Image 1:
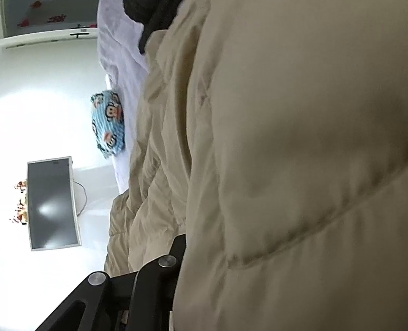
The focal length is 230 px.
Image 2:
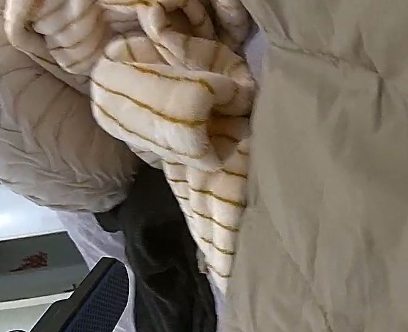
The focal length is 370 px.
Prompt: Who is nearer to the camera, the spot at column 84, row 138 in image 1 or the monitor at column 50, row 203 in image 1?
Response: monitor at column 50, row 203 in image 1

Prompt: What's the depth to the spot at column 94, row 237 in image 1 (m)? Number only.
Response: 1.63

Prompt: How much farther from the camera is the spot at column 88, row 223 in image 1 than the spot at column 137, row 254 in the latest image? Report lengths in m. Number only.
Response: 1.23

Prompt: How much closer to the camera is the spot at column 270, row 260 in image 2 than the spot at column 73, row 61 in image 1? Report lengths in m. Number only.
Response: 1.95

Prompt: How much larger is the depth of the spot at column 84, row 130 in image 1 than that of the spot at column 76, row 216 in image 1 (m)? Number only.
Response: 0.33

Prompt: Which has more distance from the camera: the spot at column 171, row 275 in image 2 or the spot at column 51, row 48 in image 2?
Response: spot at column 171, row 275 in image 2

